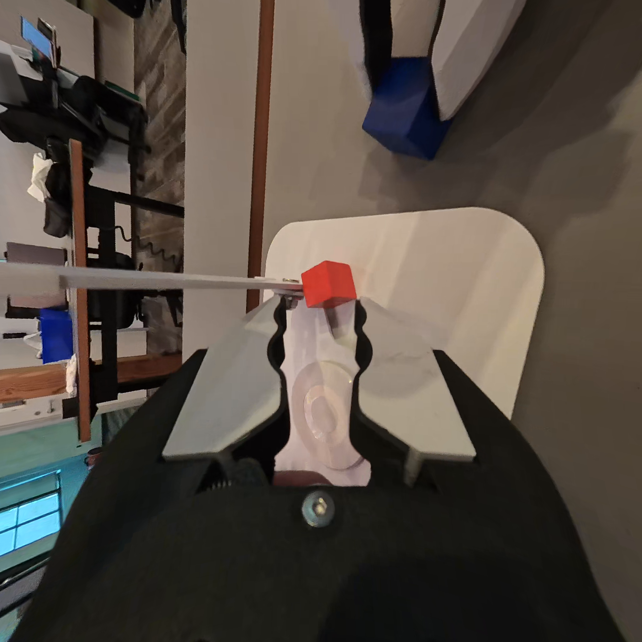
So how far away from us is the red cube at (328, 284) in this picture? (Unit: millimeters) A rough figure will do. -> 136
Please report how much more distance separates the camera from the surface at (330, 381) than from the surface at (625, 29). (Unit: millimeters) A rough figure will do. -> 75
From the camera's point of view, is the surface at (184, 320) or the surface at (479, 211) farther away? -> surface at (184, 320)
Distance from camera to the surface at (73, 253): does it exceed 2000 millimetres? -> No.
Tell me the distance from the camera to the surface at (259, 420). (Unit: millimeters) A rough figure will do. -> 69
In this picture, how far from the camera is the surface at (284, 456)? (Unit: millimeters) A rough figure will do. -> 194
